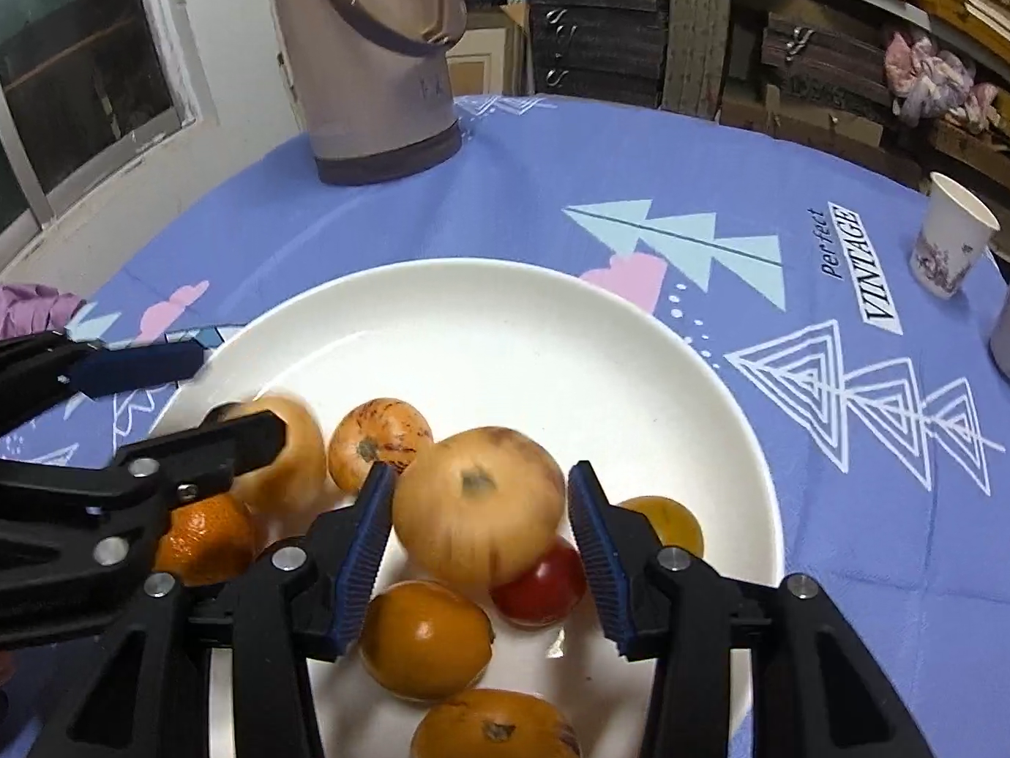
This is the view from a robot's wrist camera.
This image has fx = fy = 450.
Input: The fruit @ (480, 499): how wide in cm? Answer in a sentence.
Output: It measures about 4.2 cm.
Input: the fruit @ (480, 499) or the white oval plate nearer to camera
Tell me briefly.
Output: The fruit.
